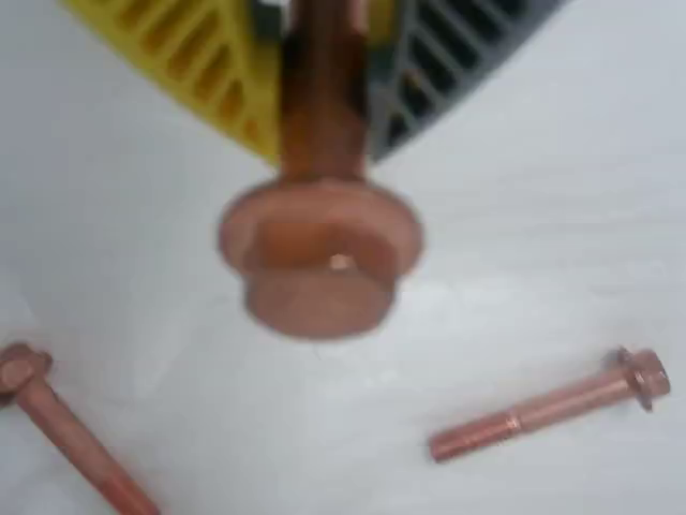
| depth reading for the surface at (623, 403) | 21 centimeters |
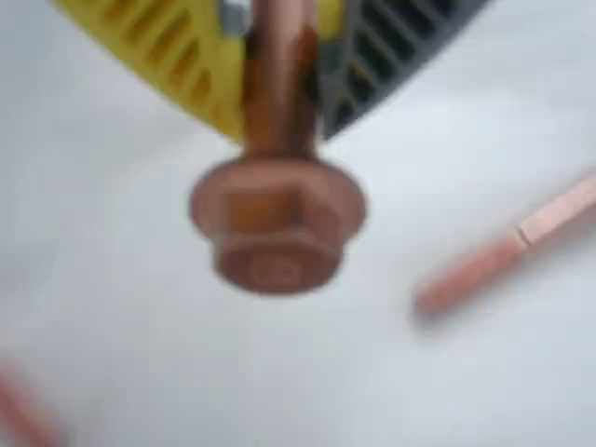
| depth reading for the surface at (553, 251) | 21 centimeters |
